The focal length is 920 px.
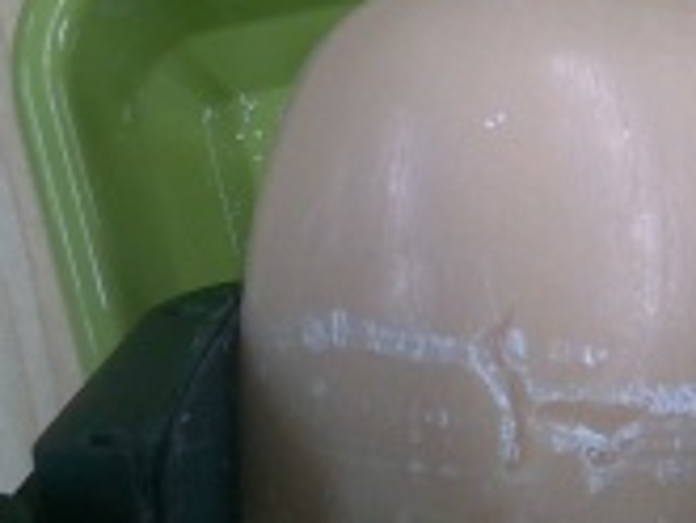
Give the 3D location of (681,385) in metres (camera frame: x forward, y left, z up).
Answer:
(0.073, -0.028, -0.010)

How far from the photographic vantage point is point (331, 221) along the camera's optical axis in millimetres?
80

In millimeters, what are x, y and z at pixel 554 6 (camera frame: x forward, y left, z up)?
(80, -18, 22)

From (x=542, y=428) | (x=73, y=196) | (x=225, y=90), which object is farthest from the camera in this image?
(x=225, y=90)

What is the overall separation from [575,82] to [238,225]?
6.6 centimetres

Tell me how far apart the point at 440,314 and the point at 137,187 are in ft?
0.185

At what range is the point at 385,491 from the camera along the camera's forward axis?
0.255 feet

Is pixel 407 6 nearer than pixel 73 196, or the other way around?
pixel 407 6

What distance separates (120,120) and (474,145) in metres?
0.058

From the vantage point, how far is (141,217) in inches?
4.65

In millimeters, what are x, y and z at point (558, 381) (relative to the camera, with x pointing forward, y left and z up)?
(73, -17, -10)

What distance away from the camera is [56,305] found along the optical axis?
14.3 cm

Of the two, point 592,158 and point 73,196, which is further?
point 73,196

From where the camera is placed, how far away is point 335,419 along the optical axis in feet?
0.262

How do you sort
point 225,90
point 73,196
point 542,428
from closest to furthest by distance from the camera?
point 542,428 → point 73,196 → point 225,90

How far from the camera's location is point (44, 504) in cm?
7.0

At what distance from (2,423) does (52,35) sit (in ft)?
0.203

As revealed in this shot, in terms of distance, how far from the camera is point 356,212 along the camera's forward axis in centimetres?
7.9

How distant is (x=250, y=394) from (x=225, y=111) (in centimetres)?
5.8

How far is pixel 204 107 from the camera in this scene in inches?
5.22

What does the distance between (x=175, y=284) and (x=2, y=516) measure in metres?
0.053

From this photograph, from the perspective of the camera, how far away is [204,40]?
12.8 centimetres

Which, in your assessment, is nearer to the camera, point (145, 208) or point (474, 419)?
point (474, 419)
